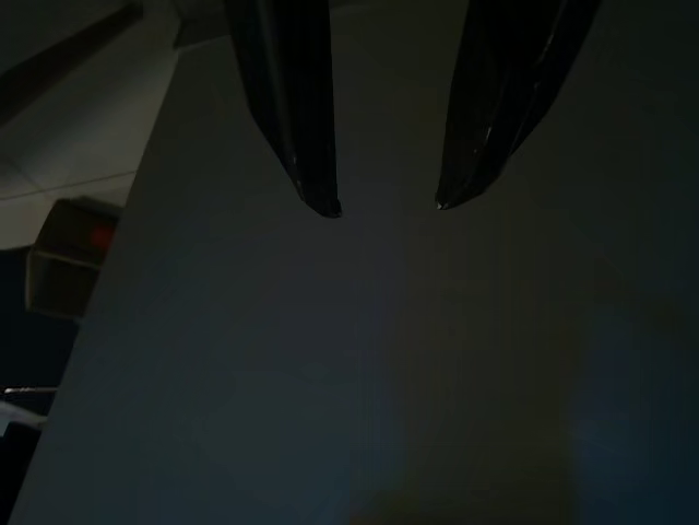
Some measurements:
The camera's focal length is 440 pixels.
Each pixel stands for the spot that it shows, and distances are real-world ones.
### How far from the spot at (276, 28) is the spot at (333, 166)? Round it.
3 cm.

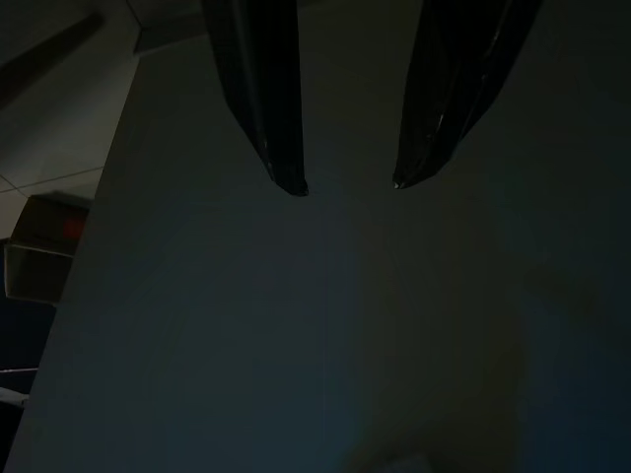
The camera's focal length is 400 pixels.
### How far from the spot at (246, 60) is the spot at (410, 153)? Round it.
5 cm.

